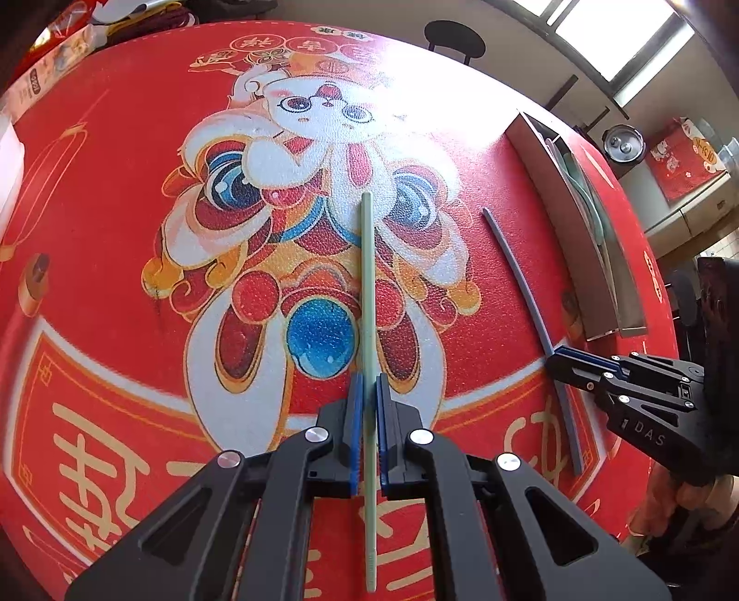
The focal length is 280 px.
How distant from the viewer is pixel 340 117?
19.5 cm

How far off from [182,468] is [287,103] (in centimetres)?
26.1

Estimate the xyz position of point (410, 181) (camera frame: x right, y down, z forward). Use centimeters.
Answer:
(3.1, -9.0, 18.8)

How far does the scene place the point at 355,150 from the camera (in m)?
0.185

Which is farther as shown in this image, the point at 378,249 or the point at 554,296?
the point at 554,296

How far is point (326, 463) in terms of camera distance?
0.071 metres

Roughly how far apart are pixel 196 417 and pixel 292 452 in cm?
6.7

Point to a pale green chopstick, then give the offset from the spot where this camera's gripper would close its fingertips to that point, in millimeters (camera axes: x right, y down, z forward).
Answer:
(368, 287), offset (1, -45, 16)

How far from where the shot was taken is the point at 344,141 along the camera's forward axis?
18.5 cm

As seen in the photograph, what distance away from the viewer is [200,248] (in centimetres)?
13.0

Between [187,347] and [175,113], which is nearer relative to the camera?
[187,347]

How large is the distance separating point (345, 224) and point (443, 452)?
130 millimetres

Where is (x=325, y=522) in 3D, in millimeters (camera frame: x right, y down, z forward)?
(-20, 100, 104)

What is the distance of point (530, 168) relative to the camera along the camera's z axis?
0.251 meters

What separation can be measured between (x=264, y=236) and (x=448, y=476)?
138 mm

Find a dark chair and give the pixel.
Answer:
(455, 39)

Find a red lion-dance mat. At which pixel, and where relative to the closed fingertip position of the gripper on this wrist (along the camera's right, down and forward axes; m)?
(138, 258), offset (-0.125, -0.062, -0.014)

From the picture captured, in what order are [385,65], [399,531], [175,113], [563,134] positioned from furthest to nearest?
1. [563,134]
2. [385,65]
3. [175,113]
4. [399,531]

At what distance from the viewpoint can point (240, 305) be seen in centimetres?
12.7

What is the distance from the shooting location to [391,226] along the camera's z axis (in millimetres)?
169
